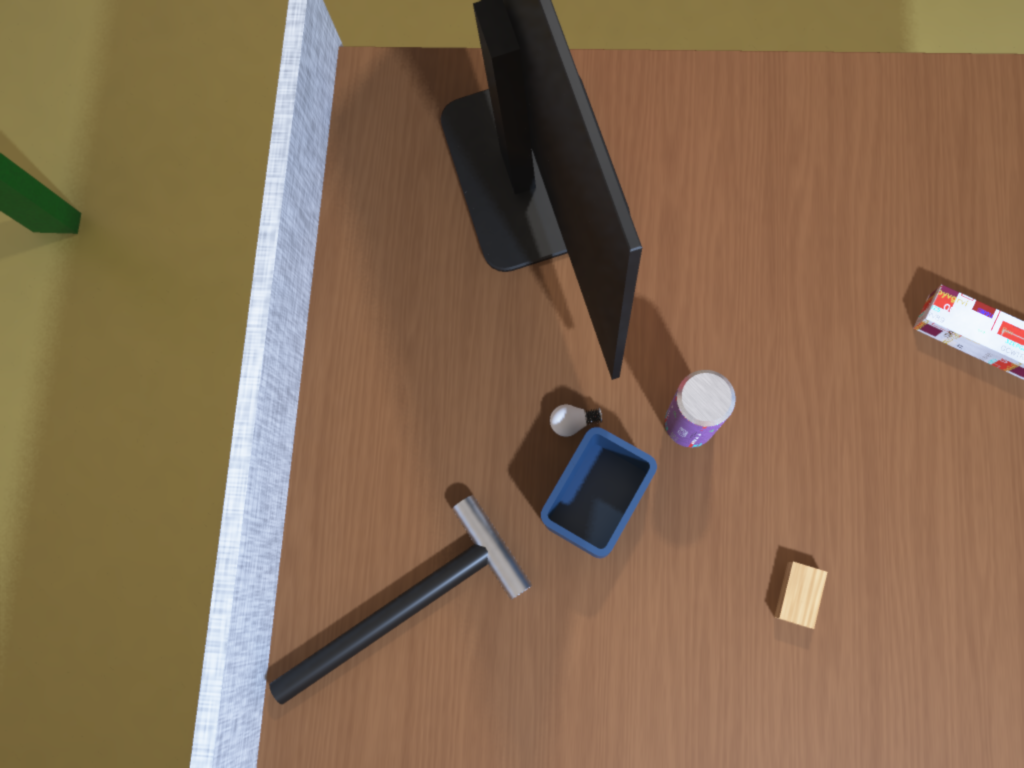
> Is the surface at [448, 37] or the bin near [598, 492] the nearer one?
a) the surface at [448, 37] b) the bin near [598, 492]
b
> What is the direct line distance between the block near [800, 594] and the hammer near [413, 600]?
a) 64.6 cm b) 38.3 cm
b
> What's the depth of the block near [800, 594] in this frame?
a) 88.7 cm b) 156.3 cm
a
